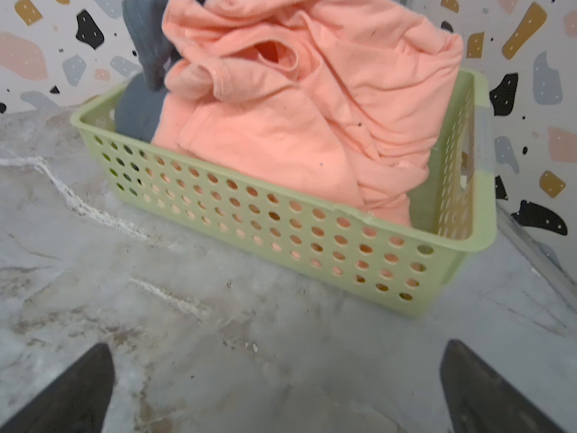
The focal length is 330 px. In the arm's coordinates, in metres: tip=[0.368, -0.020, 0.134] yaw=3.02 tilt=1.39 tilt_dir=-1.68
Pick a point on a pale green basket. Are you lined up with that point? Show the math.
Pale green basket: at (391, 263)
Spot straight below the gripper: below the picture
Error right in the picture: about 0.065 m
Error up in the picture: about 0.075 m
Picture right, in the arm's axes = (cos(yaw), sin(yaw)) = (cos(3.02), sin(3.02)) = (-0.993, 0.121)
Picture up, in the arm's axes = (-sin(yaw), cos(yaw)) = (-0.121, -0.993)
Move = error right * picture right + error up * picture up = 0.065 * (-0.993, 0.121) + 0.075 * (-0.121, -0.993) = (-0.074, -0.067) m
Target = tip + move = (0.368, -0.020) + (-0.074, -0.067) = (0.294, -0.087) m
Distance to move = sqrt((-0.074)^2 + (-0.067)^2) = 0.100 m
Lined up (within 0.02 m)? 0.100 >= 0.02, so no
